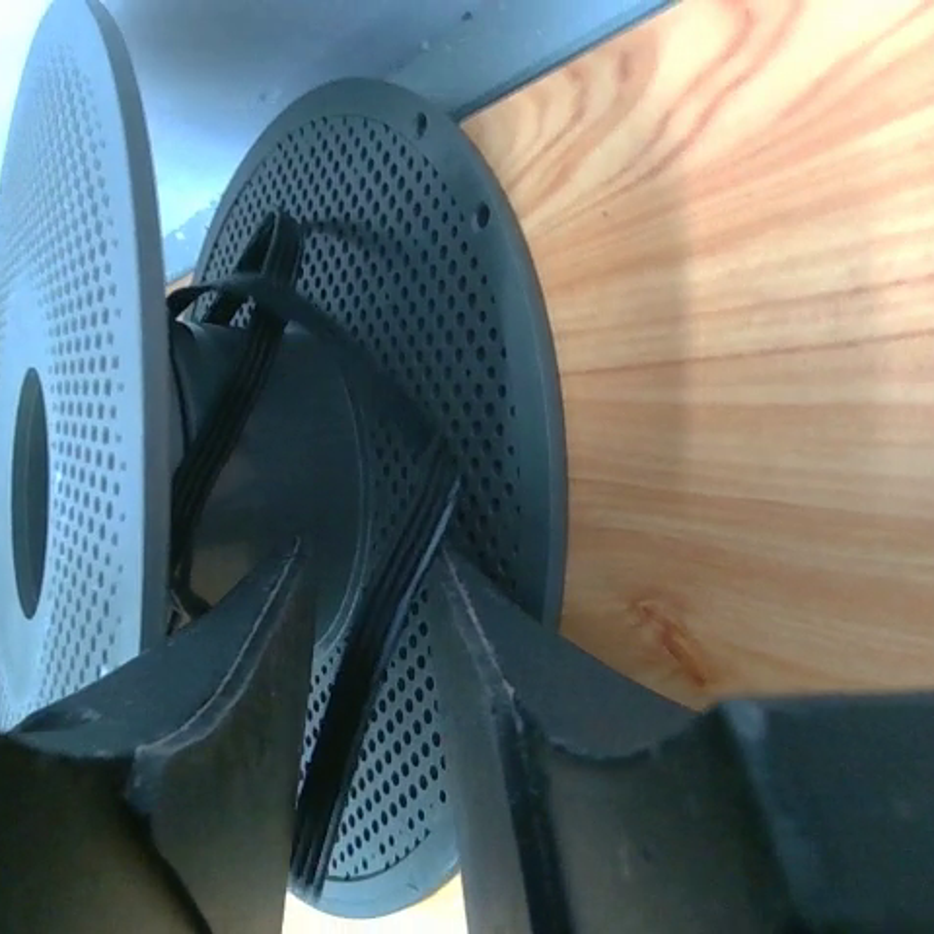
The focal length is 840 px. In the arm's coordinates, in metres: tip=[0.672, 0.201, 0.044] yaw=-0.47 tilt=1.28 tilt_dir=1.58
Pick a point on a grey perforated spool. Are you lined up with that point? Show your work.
Grey perforated spool: at (72, 526)
Where the gripper would land, going straight down: (349, 563)
Gap right in the picture ~ -0.015 m
Gap up in the picture ~ 0.006 m
Picture right, in the arm's axes = (cos(yaw), sin(yaw)) = (cos(-0.47), sin(-0.47)) = (0.892, -0.453)
Picture up, in the arm's axes = (-sin(yaw), cos(yaw)) = (0.453, 0.892)
Move = gap right * picture right + gap up * picture up = -0.015 * (0.892, -0.453) + 0.006 * (0.453, 0.892) = (-0.011, 0.012) m
Goal = tip + move = (0.672, 0.201) + (-0.011, 0.012) = (0.661, 0.213) m
Length of the move = sqrt((-0.011)**2 + 0.012**2) = 0.016 m
Lined up (within 0.02 m)? 0.016 < 0.02, so yes
